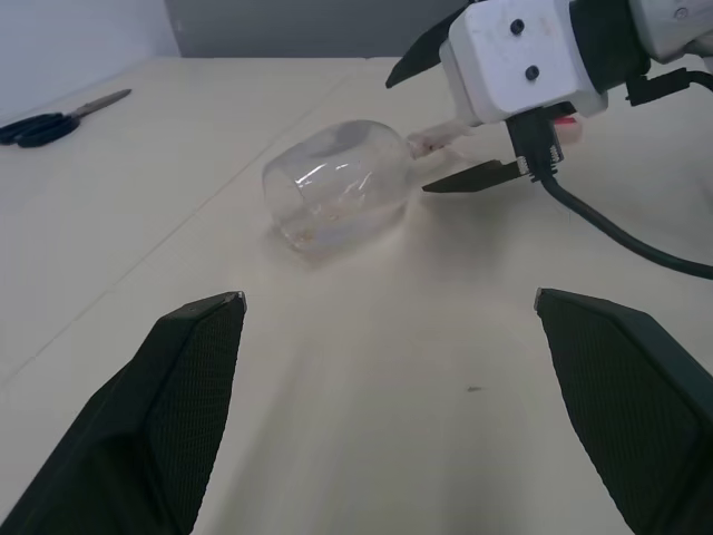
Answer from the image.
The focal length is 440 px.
In this image, the depth of the point at (633, 436) is roughly 6.9 centimeters.
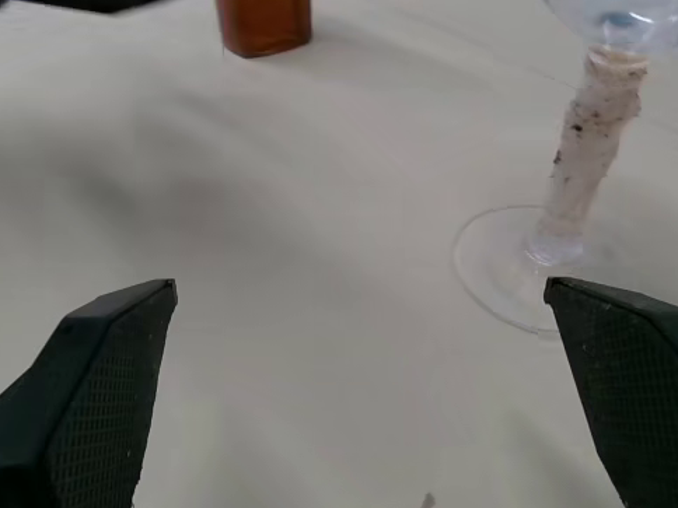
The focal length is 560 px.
In this image, the depth of the point at (259, 11) is roughly 31.9 centimeters.
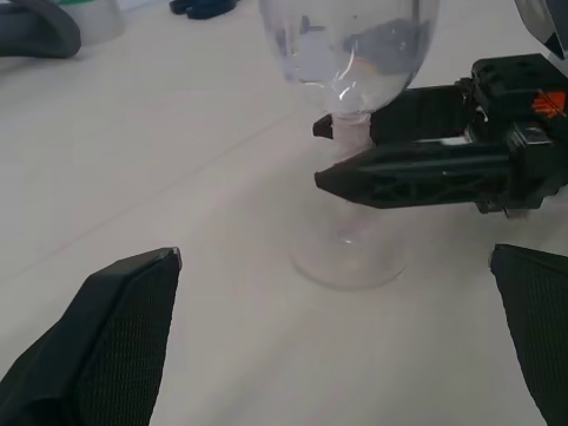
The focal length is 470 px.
In this image, the depth of the point at (499, 149) is roughly 17.4 centimeters.
